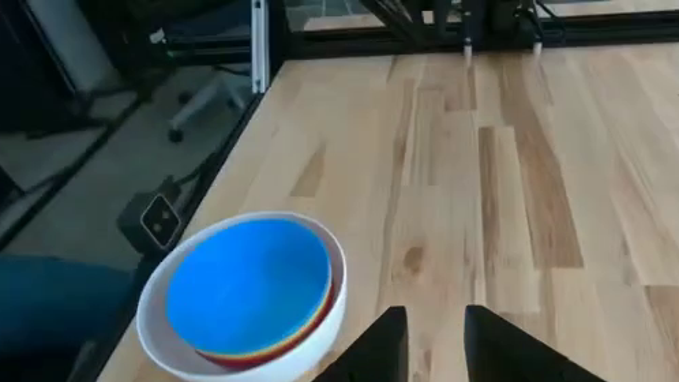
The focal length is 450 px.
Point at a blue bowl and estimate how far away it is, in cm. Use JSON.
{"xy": [250, 281], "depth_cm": 38.4}
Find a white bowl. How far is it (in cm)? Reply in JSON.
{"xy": [171, 354], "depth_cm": 31.3}
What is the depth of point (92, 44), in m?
2.86
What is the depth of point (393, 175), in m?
0.51
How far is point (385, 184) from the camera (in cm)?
50.3
